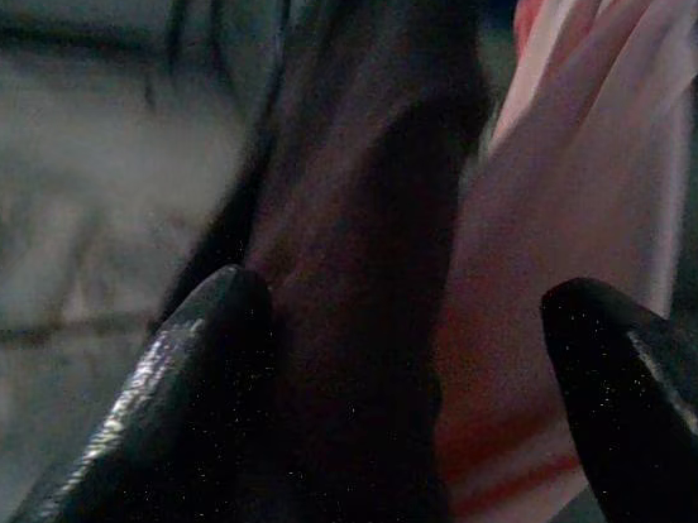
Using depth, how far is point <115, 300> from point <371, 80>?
34.2 inches
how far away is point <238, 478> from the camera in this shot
3.0 inches
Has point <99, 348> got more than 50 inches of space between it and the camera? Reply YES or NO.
NO
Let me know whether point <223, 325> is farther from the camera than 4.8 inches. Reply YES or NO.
NO
